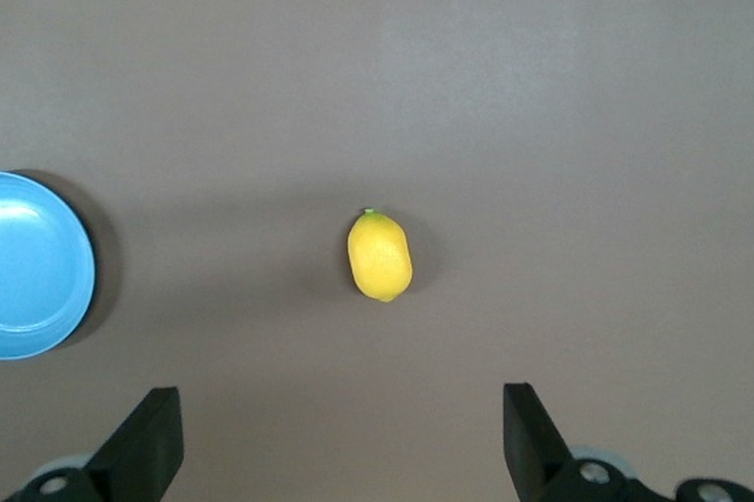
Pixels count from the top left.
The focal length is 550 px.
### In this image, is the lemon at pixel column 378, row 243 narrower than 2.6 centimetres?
no

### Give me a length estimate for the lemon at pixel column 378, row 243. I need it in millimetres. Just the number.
94

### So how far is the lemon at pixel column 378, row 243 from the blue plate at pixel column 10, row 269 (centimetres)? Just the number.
39.3

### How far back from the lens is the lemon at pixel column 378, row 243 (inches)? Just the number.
20.7

